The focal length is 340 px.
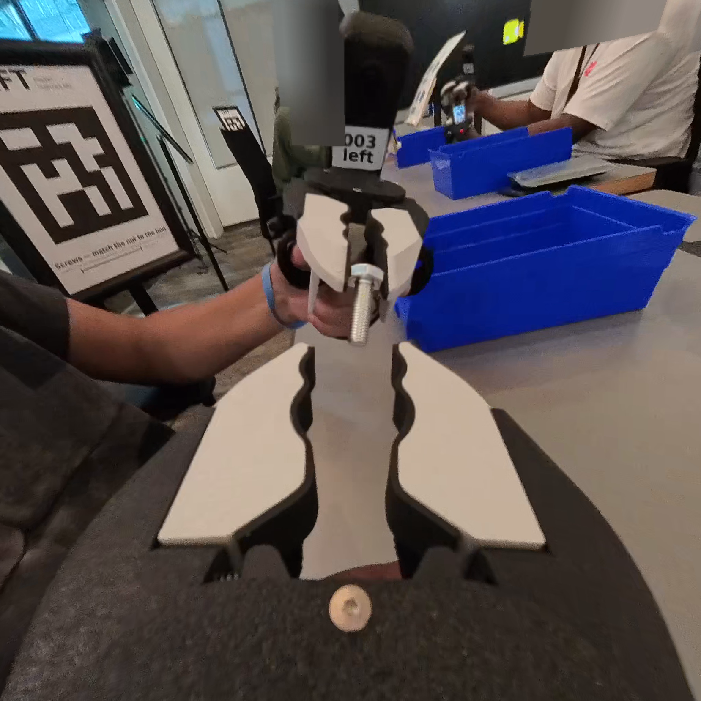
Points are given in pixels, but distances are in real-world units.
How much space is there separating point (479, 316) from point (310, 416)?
32.4cm

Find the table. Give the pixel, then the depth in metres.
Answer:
(608, 406), 0.296 metres

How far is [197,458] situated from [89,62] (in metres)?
0.708

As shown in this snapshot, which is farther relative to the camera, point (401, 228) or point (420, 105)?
point (420, 105)

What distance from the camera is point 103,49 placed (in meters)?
2.823

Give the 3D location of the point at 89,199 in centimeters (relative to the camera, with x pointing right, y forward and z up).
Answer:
(-39.0, 53.4, 22.3)

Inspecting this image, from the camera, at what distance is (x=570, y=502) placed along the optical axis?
0.066m

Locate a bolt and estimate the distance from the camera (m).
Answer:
(362, 305), 0.162 m

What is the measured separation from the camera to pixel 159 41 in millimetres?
4067

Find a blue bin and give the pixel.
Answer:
(542, 274)

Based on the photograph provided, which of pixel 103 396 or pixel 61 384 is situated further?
pixel 103 396

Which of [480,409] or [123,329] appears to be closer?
[480,409]

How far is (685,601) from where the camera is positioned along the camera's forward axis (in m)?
0.176

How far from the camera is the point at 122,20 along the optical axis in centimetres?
373.4

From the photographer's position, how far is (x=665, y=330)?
363mm

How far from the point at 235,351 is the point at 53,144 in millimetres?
386

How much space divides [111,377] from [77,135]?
14.18 inches

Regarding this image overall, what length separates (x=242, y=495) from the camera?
0.068m

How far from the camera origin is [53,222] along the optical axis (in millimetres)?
500

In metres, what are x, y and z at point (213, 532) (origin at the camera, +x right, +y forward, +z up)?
(-0.025, 0.061, -0.034)
